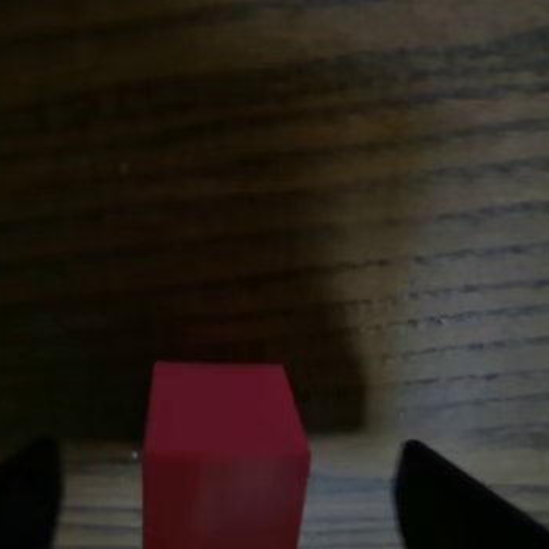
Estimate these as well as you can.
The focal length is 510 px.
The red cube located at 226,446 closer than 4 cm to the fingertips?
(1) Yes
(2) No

(1) Yes

